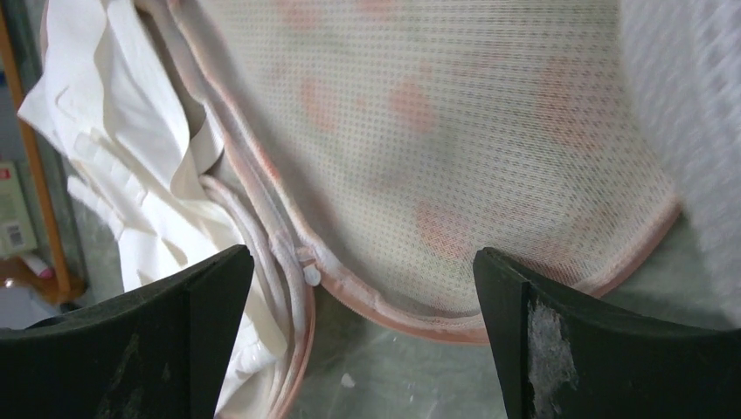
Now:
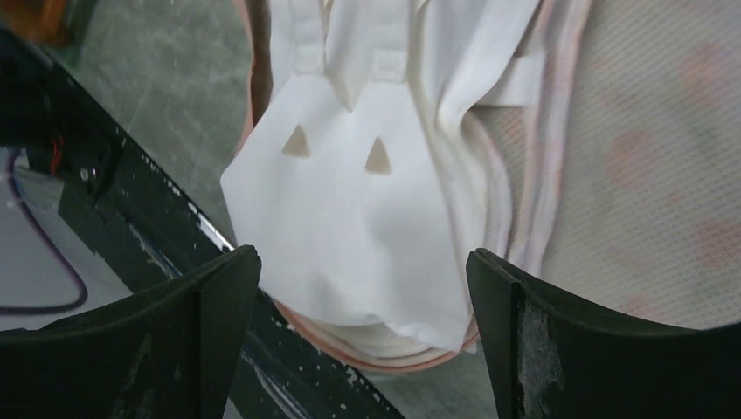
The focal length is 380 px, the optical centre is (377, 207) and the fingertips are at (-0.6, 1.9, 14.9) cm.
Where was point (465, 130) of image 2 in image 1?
[203, 188]
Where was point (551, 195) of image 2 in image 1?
[276, 185]
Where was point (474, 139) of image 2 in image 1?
[208, 188]
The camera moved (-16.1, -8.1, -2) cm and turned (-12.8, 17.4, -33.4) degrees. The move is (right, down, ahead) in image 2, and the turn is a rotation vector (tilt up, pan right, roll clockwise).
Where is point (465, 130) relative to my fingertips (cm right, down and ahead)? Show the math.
Same point in image 1: (203, 188)
Lens distortion: small
With the camera's turn undone = (203, 188) rotated by (12.8, -17.4, 33.4) degrees = (104, -71)
Parallax in x = 104 - 465 = -361 px
Pixels from centre = 104 - 377 = -273 px
Depth = (focal length * move right - pixels from centre * move ahead) / parallax = (380 * (-16.1) - (-273) * (-2)) / (-361) = (-6118 - 546) / (-361) = -6664 / (-361) = 18.5 cm
Right of the camera = (x - centre x) * depth / focal length = (465 - 377) * 18.5 / 380 = 4.3 cm
Down from the camera = (y - centre y) * depth / focal length = (130 - 207) * 18.5 / 380 = -3.7 cm
From the fingertips = (right, down, depth) - fingertips = (4.3, -3.7, 18.5) - (-0.6, 1.9, 14.9) = (4.9, -5.6, 3.6) cm
Is that point where the fingertips would close? no
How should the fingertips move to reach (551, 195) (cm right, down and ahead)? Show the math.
Same point in image 1: (276, 185)
Lens distortion: small
With the camera's turn undone = (276, 185) rotated by (12.8, -17.4, 33.4) degrees = (197, -8)
Parallax in x = 197 - 551 = -354 px
Pixels from centre = 197 - 377 = -180 px
Depth = (focal length * move right - pixels from centre * move ahead) / parallax = (380 * (-16.1) - (-180) * (-2)) / (-354) = (-6118 - 360) / (-354) = -6478 / (-354) = 18.3 cm
Right of the camera = (x - centre x) * depth / focal length = (551 - 377) * 18.3 / 380 = 8.4 cm
Down from the camera = (y - centre y) * depth / focal length = (195 - 207) * 18.3 / 380 = -0.6 cm
From the fingertips = (right, down, depth) - fingertips = (8.4, -0.6, 18.3) - (-0.6, 1.9, 14.9) = (9.0, -2.5, 3.4) cm
Is that point where the fingertips would close? no
